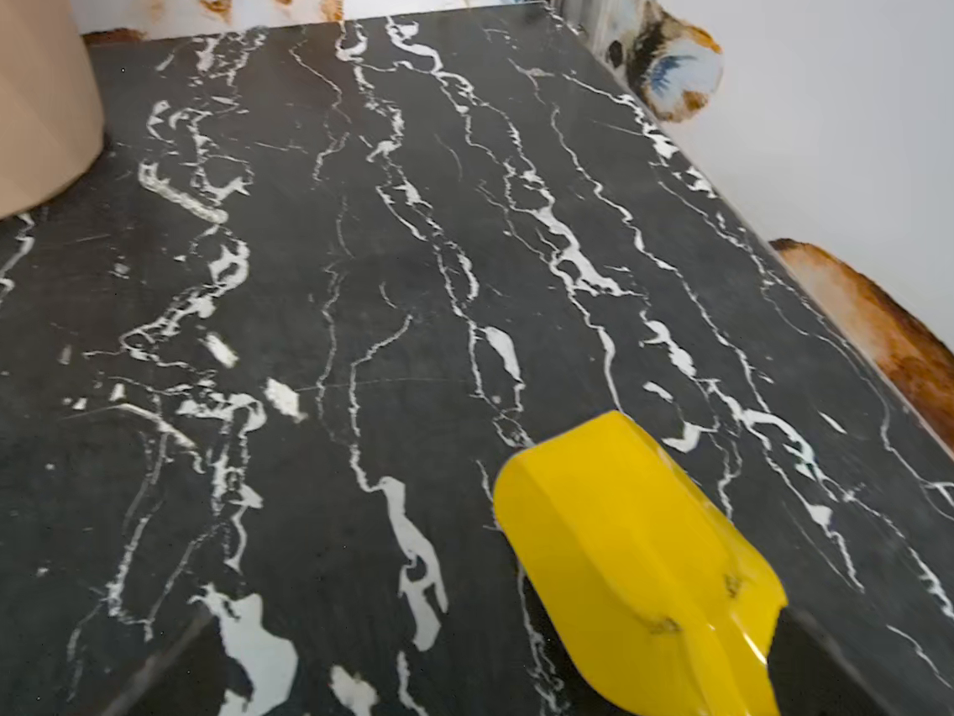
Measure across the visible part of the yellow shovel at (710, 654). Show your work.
Real size: about 5.2 cm
Edge pixels: (640, 715), (784, 592)
Size in pixels = sqrt((784 - 640)^2 + (715 - 592)^2) = 189 px
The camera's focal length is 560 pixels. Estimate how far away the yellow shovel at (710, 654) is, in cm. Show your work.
Depth = focal length * real size / size in pixels = 560 * 5.2 / 189 = 15.4 cm
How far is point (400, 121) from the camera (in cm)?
33.1
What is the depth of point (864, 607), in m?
0.184
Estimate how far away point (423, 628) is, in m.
0.171
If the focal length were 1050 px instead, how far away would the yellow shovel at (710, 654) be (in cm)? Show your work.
Depth = focal length * real size / size in pixels = 1050 * 5.2 / 189 = 28.9 cm
